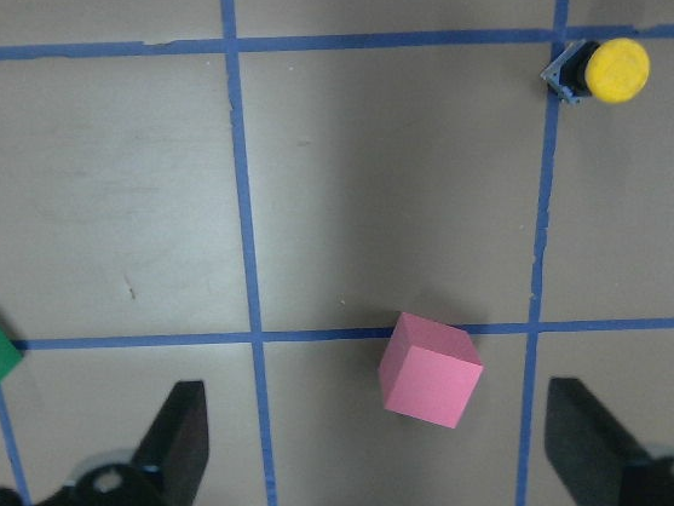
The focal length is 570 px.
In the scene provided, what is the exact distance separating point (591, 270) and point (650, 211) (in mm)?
68

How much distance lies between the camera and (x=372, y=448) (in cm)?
54.7

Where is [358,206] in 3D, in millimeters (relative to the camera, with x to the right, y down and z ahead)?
(18, -39, 480)

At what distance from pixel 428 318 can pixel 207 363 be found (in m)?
0.208

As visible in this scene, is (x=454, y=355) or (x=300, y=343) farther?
(x=300, y=343)

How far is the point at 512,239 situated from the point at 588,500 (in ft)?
1.261

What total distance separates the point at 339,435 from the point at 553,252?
26.0cm

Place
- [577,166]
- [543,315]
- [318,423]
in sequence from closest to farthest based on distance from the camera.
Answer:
[577,166] < [543,315] < [318,423]

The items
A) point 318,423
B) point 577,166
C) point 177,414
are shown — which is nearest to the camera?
point 177,414

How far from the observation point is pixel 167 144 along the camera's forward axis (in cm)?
46.8

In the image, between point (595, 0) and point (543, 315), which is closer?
point (595, 0)

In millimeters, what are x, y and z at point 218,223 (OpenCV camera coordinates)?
(-102, -25, 486)

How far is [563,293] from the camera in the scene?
0.499 m

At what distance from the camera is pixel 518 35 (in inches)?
17.26

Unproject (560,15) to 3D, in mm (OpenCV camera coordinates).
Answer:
(172, -182, 433)

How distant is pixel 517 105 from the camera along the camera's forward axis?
0.454 metres

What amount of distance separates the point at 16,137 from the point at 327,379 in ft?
1.114

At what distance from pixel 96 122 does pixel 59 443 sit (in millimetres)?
314

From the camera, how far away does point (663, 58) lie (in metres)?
0.442

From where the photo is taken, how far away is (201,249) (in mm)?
493

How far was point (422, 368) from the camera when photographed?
45.4cm

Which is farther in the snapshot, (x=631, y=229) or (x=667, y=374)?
(x=667, y=374)

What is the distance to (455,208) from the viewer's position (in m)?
0.479
